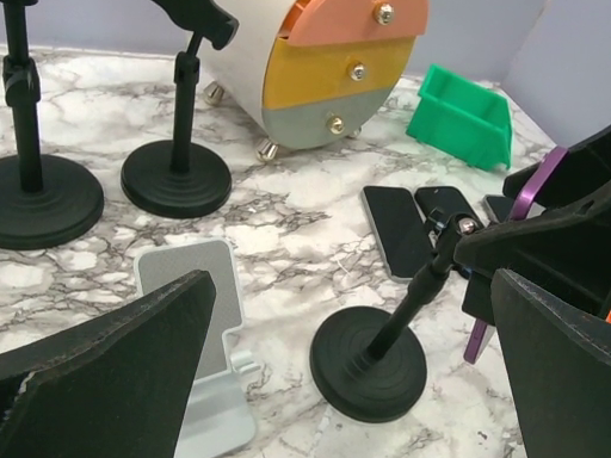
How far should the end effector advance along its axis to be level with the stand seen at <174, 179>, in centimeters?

26.7 centimeters ahead.

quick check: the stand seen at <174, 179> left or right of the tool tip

Left, I think.

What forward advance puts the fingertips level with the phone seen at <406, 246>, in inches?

That'd be 10.0 inches.

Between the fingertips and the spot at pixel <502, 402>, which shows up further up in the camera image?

The fingertips are further up in the camera image.

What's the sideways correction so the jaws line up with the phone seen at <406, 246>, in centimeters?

4.5 centimeters to the right.

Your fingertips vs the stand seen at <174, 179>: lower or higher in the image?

In the image, the fingertips appear lower than the stand seen at <174, 179>.

